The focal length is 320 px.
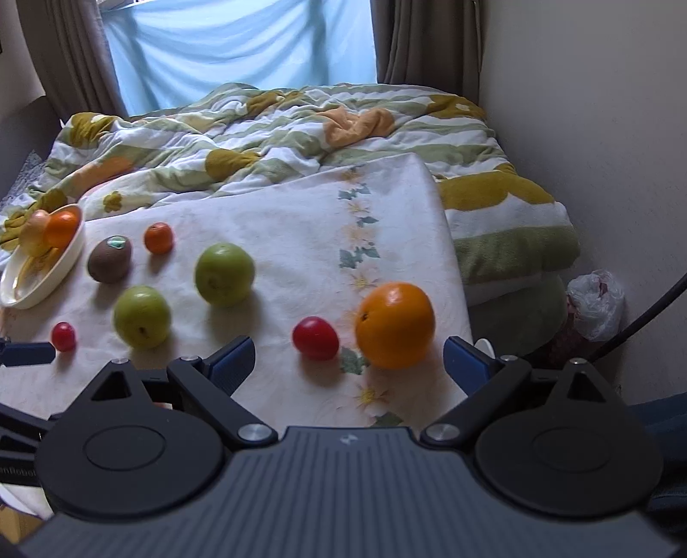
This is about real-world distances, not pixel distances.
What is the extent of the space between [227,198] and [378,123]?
58.5cm

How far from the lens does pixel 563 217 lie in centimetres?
42.5

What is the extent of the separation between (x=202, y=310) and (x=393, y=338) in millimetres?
168

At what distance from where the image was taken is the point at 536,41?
61.7 centimetres

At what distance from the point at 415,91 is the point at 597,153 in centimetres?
70.2

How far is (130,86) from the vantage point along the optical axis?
45.77 inches

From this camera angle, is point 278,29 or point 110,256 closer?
point 110,256

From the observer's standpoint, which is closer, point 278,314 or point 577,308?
point 278,314

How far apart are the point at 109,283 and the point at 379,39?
130.6 centimetres

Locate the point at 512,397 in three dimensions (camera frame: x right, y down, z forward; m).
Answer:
(0.042, 0.034, 0.069)

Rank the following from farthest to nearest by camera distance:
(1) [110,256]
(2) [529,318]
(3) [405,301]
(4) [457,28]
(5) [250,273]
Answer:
(4) [457,28] → (2) [529,318] → (1) [110,256] → (5) [250,273] → (3) [405,301]

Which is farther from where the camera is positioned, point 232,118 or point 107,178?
point 232,118

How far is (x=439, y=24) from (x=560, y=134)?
72.6 centimetres

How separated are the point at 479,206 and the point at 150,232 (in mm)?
455

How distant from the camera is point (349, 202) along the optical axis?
337 mm

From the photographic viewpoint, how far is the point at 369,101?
974mm

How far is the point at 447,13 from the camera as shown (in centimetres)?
92.7

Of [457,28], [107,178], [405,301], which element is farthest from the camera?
[457,28]

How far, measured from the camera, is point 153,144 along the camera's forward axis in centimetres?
81.4

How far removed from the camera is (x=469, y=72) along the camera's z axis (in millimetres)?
1058

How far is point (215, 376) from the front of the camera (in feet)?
0.308

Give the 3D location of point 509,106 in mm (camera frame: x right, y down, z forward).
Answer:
(547, -529, 878)

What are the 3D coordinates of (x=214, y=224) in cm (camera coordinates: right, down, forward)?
(-14.5, -4.4, 33.1)
